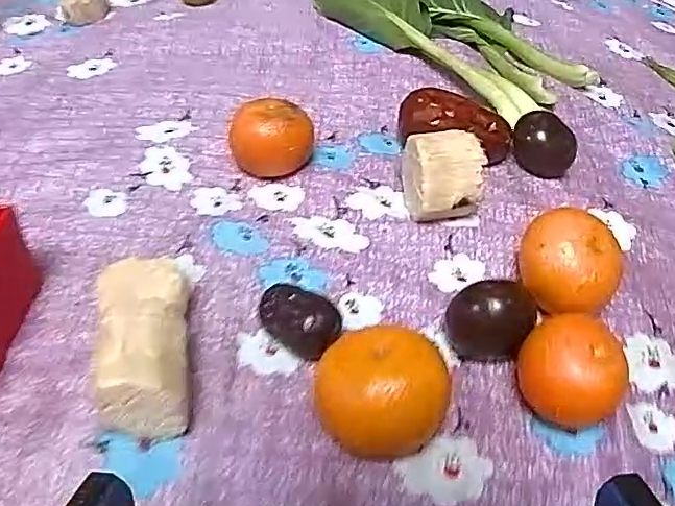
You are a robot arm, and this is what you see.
As the camera sees it, on which side, right or left, is the beige chunk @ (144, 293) free to be touched without a sideways swipe also catching the tangerine @ (567, 251)?
Left.
Seen from the reverse side of a transparent slide of this photo, which side of the small orange @ (381, 383) is the tangerine @ (567, 251) on: left or right?
Left.
If the beige chunk gets towed away from the middle of the image, which side goes first, left or right?
Left.
